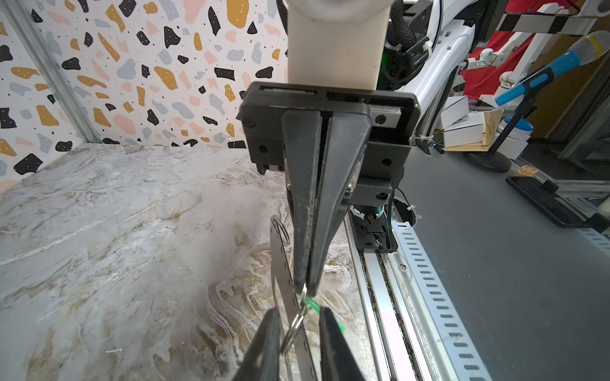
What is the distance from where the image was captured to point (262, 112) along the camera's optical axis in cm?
12.0

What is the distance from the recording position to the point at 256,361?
63mm

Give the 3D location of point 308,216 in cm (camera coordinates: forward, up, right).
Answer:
(9.7, -0.8, 0.3)

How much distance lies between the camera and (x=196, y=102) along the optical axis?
619 millimetres

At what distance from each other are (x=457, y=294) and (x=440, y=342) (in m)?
0.09

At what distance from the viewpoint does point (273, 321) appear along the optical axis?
3.17 inches

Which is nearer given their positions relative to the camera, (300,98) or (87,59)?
(300,98)

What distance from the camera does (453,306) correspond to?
30.6cm

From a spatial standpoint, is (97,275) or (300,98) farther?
(97,275)

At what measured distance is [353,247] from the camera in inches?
14.88

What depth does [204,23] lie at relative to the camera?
514mm

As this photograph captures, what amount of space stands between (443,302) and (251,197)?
381 millimetres

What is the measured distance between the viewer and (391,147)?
0.433 ft

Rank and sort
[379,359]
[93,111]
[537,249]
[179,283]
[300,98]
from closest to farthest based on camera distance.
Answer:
[300,98] → [379,359] → [179,283] → [537,249] → [93,111]

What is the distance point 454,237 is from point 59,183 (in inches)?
33.32

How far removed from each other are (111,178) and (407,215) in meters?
0.67

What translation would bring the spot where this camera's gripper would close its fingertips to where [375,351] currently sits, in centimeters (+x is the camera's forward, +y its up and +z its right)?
(16.7, -12.6, 9.1)

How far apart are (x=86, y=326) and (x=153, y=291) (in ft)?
0.25

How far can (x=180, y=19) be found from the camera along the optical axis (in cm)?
50.8

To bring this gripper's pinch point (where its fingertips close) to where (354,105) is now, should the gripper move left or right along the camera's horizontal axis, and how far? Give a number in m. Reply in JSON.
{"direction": "right", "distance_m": 0.029}

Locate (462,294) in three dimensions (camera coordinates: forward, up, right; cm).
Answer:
(32.1, -13.5, 24.3)

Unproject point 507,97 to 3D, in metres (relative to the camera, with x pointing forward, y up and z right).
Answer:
(0.524, 0.231, 0.505)

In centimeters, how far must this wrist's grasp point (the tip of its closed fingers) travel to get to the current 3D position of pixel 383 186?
9.6

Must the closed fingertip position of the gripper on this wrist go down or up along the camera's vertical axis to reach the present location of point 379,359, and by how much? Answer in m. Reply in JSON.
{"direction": "down", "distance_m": 0.130}

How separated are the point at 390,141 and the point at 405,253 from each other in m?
0.30

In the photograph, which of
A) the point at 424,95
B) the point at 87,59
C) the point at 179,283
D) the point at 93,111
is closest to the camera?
the point at 179,283

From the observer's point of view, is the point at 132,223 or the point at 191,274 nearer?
the point at 191,274
